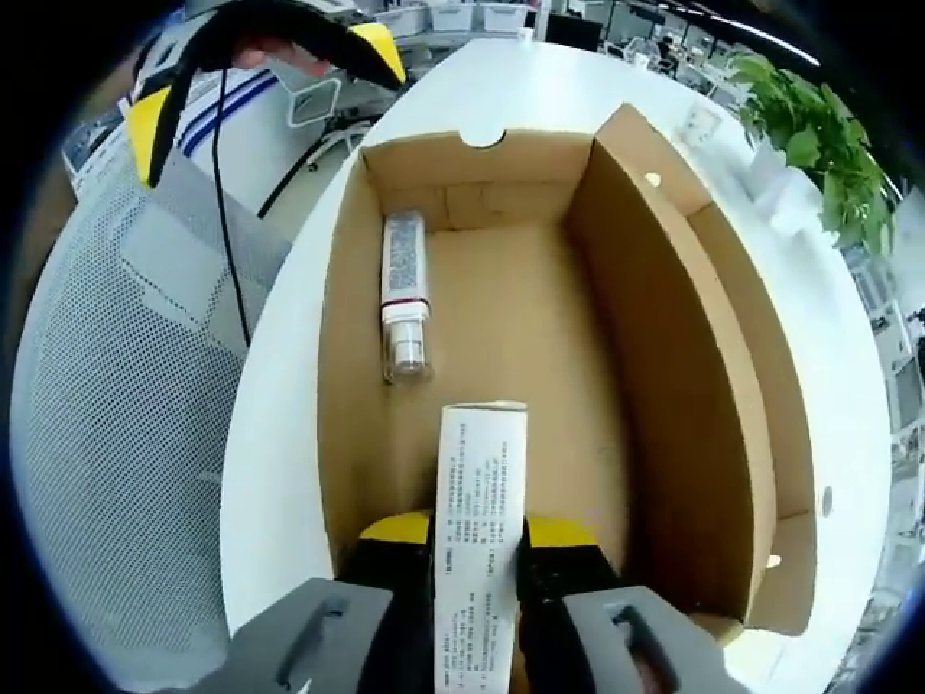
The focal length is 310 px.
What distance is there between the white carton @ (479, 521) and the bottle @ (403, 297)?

They're about 128 millimetres apart.

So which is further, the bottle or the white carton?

The bottle is further.

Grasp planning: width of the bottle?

It measures about 27 millimetres.

